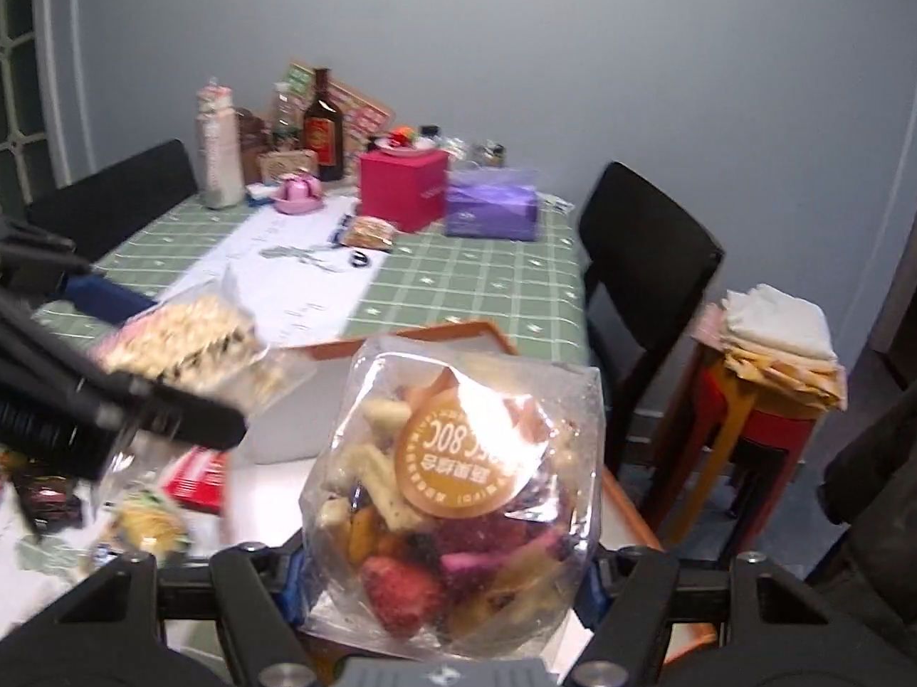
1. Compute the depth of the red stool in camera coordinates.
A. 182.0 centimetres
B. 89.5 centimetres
B
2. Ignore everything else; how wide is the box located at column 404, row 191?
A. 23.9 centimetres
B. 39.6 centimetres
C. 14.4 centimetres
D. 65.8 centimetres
C
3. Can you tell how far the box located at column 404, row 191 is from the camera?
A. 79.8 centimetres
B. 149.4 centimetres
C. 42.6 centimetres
A
